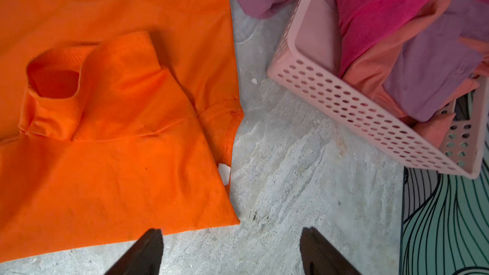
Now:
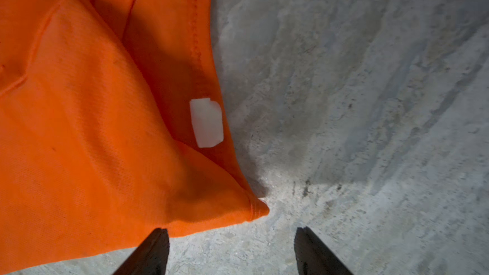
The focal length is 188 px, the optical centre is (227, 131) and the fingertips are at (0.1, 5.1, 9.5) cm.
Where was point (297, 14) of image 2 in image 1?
[261, 145]
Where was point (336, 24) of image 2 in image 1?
[272, 152]
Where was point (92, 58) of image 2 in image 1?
[195, 138]
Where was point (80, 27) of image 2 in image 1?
[195, 127]
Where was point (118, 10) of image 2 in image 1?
[202, 124]
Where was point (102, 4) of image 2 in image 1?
[200, 121]
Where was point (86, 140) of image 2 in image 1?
[180, 168]
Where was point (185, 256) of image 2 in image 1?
[184, 252]
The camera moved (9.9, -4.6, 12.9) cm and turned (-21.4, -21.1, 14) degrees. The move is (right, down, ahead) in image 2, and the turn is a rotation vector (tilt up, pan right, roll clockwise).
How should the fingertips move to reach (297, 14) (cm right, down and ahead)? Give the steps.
In image 1: (261, 145)
Lens distortion: small
Corrected for the turn = (261, 145) rotated by (21.4, 21.1, -14) degrees = (339, 48)
Parallax in x = 339 - 297 = 42 px
Pixels from centre = 339 - 227 = 112 px
Depth = (focal length * move right - pixels from centre * move ahead) / parallax = (188 * 9.9 - 112 * 12.9) / 42 = (1861.2 - 1444.8) / 42 = 416.4 / 42 = 9.9 cm
Right of the camera: about 3.7 cm
Down from the camera: about -5.7 cm
Offset = (right, down, depth) - fingertips = (3.7, -5.7, 9.9) - (0.1, 5.1, 9.5) = (3.6, -10.8, 0.4) cm
Between the fingers? no
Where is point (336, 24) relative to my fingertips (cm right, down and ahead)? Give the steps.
In image 1: (272, 152)
Lens distortion: small, but non-square pixels can throw off triangulation
Estimated depth: about 9.5 cm
Right of the camera: about 5.5 cm
Down from the camera: about -5.1 cm
Offset = (right, down, depth) - fingertips = (5.5, -5.1, 9.5) - (0.1, 5.1, 9.5) = (5.4, -10.2, 0.0) cm
Between the fingers? no
